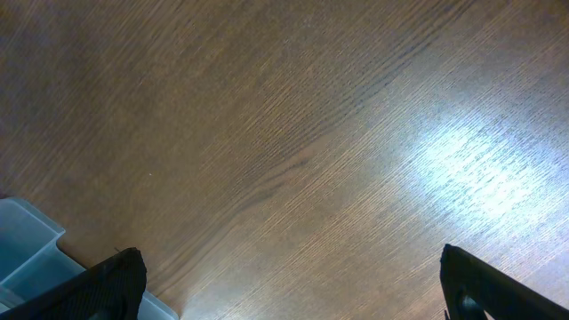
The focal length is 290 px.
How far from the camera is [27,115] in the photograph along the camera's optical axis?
0.285 m

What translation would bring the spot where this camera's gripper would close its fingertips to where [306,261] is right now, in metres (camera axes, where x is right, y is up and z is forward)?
(0.028, -0.083, 0.234)

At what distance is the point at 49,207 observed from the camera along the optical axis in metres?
0.311

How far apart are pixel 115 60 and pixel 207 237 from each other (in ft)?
0.664

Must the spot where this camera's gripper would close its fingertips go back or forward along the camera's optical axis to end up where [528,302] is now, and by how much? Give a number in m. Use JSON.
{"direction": "back", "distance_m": 0.034}

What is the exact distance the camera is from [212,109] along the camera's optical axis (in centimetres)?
28.5

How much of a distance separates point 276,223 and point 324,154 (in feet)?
0.305

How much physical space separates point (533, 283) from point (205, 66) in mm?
442

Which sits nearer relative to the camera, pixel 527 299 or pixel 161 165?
pixel 527 299

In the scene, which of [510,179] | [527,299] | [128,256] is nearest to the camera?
[527,299]

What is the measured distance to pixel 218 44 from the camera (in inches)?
10.59

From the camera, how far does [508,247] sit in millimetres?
325

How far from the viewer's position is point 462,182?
30.5cm

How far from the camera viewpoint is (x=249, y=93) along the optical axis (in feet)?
0.921

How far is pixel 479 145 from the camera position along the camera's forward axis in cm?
29.4

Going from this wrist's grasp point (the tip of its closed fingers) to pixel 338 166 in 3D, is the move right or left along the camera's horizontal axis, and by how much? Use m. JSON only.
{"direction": "right", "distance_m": 0.059}

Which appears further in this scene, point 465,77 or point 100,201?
point 100,201

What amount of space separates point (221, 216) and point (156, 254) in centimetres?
9.1

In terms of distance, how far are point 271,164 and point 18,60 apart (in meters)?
0.261

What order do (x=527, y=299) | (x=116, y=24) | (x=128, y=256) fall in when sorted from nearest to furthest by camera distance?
(x=527, y=299)
(x=128, y=256)
(x=116, y=24)

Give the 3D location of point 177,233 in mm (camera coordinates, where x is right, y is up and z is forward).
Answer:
(-116, -83, 319)

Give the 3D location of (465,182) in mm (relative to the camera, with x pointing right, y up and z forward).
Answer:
(195, -25, 305)

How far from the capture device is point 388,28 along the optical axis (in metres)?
0.266

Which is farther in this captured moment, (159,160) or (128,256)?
(159,160)

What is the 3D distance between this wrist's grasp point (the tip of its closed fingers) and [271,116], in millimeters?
207

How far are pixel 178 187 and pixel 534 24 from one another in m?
0.379

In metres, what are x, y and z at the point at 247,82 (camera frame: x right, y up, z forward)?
(-0.033, 0.074, 0.278)
